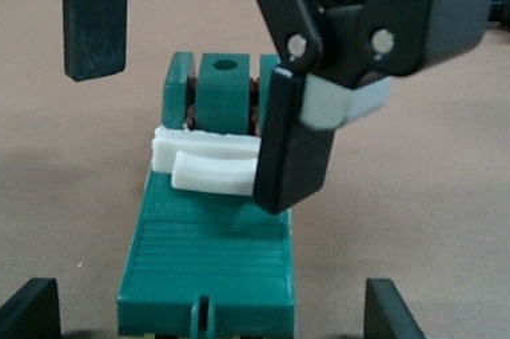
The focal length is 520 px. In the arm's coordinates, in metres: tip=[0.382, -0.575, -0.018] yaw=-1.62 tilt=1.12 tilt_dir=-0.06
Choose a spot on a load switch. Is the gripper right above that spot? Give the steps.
Load switch: at (210, 268)
Where the gripper would land: (211, 308)
Error right in the picture ≈ 0.002 m
Error up in the picture ≈ -0.019 m (measured in the arm's xy plane; from this camera angle, the point appears above the landing spot)
Picture right, in the arm's axes = (cos(yaw), sin(yaw)) = (cos(-1.62), sin(-1.62)) = (-0.049, -0.999)
Picture up, in the arm's axes = (-sin(yaw), cos(yaw)) = (0.999, -0.049)
Move = error right × picture right + error up × picture up = 0.002 × (-0.049, -0.999) + (-0.019) × (0.999, -0.049) = (-0.019, -0.001) m
Target = tip + move = (0.382, -0.575) + (-0.019, -0.001) = (0.363, -0.576) m
Length of the move = √((-0.019)² + (-0.001)²) = 0.019 m
Lined up (within 0.02 m)? 0.019 < 0.02, so yes
